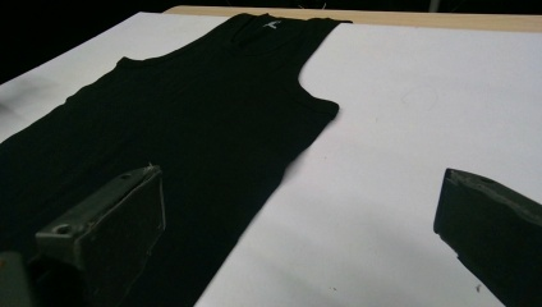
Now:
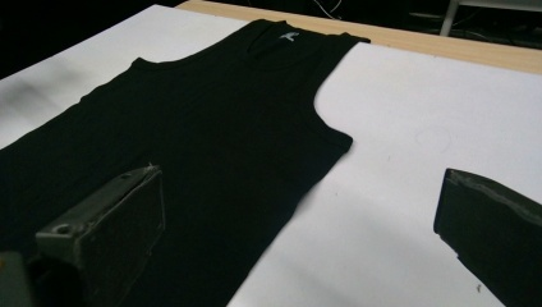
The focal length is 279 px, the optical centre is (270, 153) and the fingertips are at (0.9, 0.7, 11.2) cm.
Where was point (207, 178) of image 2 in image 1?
[194, 156]
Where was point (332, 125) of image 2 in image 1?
[318, 96]
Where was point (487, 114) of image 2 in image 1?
[473, 72]
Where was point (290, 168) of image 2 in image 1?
[277, 138]
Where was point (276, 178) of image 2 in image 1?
[263, 149]
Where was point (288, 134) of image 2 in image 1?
[274, 109]
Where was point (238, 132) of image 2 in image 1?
[223, 112]
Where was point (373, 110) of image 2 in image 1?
[358, 79]
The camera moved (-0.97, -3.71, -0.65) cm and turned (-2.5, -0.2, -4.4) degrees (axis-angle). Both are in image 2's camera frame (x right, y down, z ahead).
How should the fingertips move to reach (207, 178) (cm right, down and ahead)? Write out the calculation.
In image 1: (194, 156)
Lens distortion: small
Without the rotation = (194, 156) rotated by (2.5, 0.2, 4.4) degrees = (195, 138)
Shift in y = 138 − 178 = -40 px
Pixels from centre = 138 − 153 = -15 px
Depth = (focal length × move down − pixels from centre × move ahead) ÷ shift = (279 × (-3.71) − (-15) × (-0.65)) ÷ (-40) = (-1035.09 − 9.75) ÷ (-40) = -1044.84 ÷ (-40) = 26.1 cm
Right of the camera = (x − centre x) × depth ÷ focal length = (207 − 270) × 26.1 ÷ 279 = -5.9 cm
Down from the camera = (y − centre y) × depth ÷ focal length = (178 − 153) × 26.1 ÷ 279 = 2.3 cm
From the fingertips = (right, down, depth) − fingertips = (-5.9, 2.3, 26.1) − (0.9, 0.7, 11.2) = (-6.8, 1.6, 14.9) cm
If I closed now, would that point be between the fingertips? no
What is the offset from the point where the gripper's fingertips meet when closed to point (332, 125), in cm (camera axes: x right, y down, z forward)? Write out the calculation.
In image 1: (318, 96)
Lens distortion: small
Without the rotation = (318, 96) rotated by (2.5, 0.2, 4.4) degrees = (324, 87)
Shift in y = 87 − 125 = -38 px
Pixels from centre = 87 − 153 = -66 px
Depth = (focal length × move down − pixels from centre × move ahead) ÷ shift = (279 × (-3.71) − (-66) × (-0.65)) ÷ (-38) = (-1035.09 − 42.9) ÷ (-38) = -1077.99 ÷ (-38) = 28.4 cm
Right of the camera = (x − centre x) × depth ÷ focal length = (332 − 270) × 28.4 ÷ 279 = 6.3 cm
Down from the camera = (y − centre y) × depth ÷ focal length = (125 − 153) × 28.4 ÷ 279 = -2.9 cm
From the fingertips = (right, down, depth) − fingertips = (6.3, -2.9, 28.4) − (0.9, 0.7, 11.2) = (5.4, -3.6, 17.2) cm
If I closed now, would that point be between the fingertips? no
